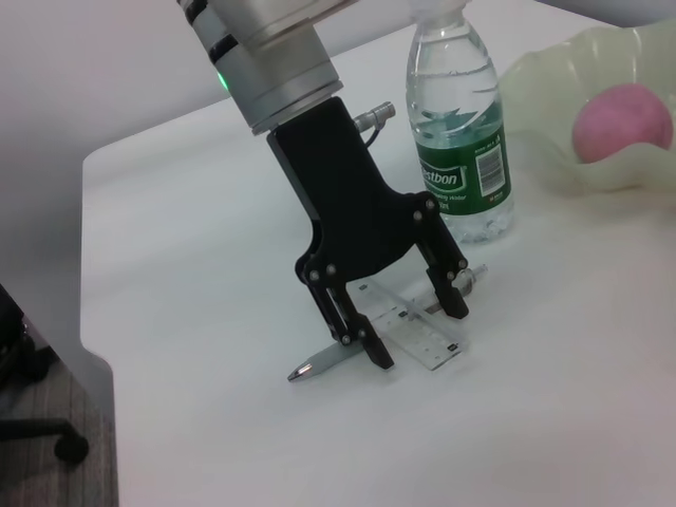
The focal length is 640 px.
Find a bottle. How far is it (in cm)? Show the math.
Pixel: (454, 102)
Opposite edges: (410, 125), (502, 114)
Size in pixels = sqrt((502 - 410)**2 + (125 - 114)**2) = 93 px
Real size ~ 5.8 cm
Distance = focal length * real size / size in pixels = 640 * 5.8 / 93 = 39.9 cm
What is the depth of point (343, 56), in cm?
83.7
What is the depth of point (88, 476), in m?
1.427
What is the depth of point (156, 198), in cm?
65.1
